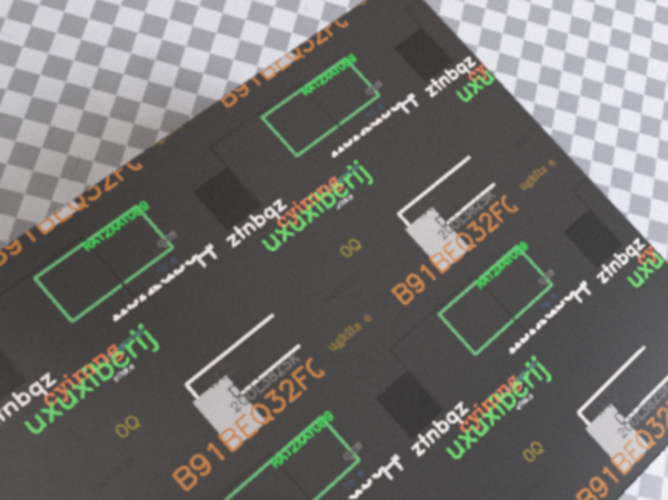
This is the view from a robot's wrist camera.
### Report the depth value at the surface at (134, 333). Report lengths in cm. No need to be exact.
Maybe 21 cm.

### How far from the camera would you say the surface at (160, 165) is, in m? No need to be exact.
0.22 m.

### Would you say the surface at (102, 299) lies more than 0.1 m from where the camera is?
Yes

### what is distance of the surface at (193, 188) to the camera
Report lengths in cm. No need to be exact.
22 cm.

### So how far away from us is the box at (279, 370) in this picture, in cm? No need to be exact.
Estimated at 21 cm.

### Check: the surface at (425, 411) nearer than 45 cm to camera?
Yes

